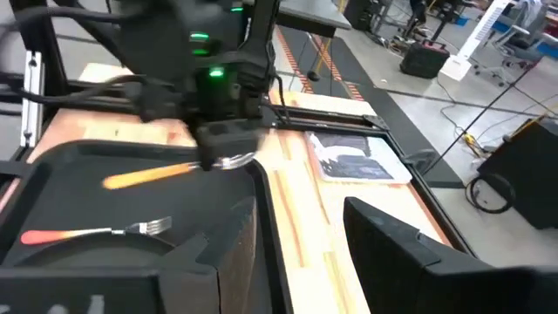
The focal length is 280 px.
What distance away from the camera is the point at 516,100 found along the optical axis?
412.8 centimetres

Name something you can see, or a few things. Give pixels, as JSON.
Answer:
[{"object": "spoon", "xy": [166, 173]}]

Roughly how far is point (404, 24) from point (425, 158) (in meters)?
5.00

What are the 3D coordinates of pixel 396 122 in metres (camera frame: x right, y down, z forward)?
(1.149, -0.345, 2.706)

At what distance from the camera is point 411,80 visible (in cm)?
367.2

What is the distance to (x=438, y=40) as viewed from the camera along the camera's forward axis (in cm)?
454.4

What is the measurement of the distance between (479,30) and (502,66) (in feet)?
5.34

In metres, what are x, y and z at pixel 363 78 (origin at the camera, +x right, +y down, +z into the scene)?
(1.014, -0.946, 3.309)

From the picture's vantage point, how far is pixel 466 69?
13.283 feet

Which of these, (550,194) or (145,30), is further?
(550,194)

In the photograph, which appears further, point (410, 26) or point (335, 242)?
point (410, 26)

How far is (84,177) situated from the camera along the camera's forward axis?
0.44 metres

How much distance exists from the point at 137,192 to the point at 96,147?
0.367ft

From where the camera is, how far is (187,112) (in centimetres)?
29.2

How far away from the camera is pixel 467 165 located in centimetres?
247.5

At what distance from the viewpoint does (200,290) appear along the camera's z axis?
47 millimetres

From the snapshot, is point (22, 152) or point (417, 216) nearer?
point (22, 152)

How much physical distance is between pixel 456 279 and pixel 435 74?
4554mm
